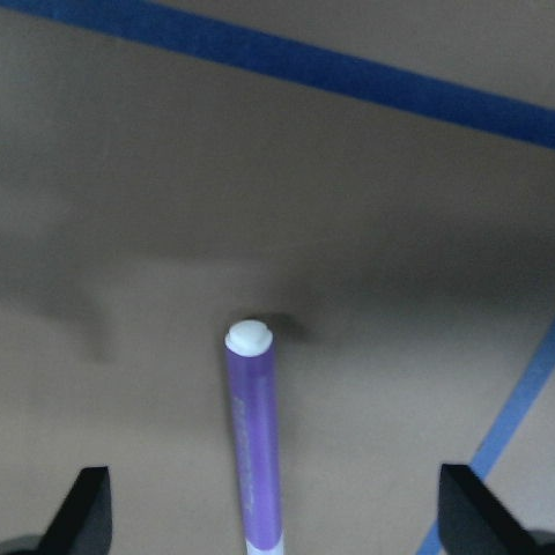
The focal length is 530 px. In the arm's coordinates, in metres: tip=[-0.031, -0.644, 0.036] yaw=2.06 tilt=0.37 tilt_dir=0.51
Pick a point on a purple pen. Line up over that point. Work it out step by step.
Purple pen: pixel (249, 341)
Going straight down, the gripper lands at: (270, 410)
Error right in the picture ~ -0.008 m
Error up in the picture ~ 0.029 m
Picture right, in the arm's axes = (cos(yaw), sin(yaw)) = (cos(2.06), sin(2.06)) = (-0.470, 0.883)
Picture up, in the arm's axes = (-sin(yaw), cos(yaw)) = (-0.883, -0.470)
Move = error right * picture right + error up * picture up = -0.008 * (-0.470, 0.883) + 0.029 * (-0.883, -0.470) = (-0.022, -0.021) m
Target = tip + move = (-0.031, -0.644) + (-0.022, -0.021) = (-0.053, -0.665) m
Distance to move = sqrt((-0.022)**2 + (-0.021)**2) = 0.030 m
Lined up before moving (within 0.02 m)? 0.030 >= 0.02, so no
